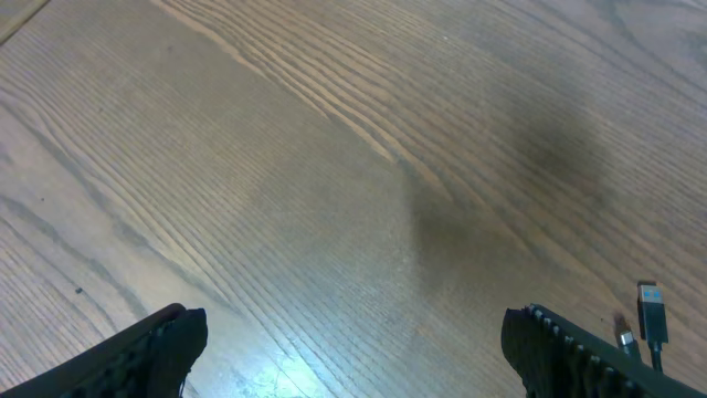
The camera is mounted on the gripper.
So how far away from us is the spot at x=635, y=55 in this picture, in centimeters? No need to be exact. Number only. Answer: 32
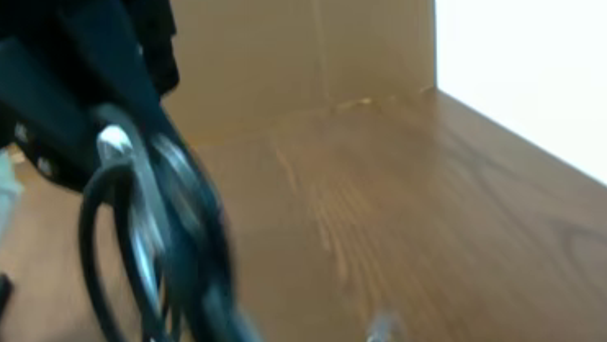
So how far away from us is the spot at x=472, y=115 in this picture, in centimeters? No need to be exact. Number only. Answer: 91
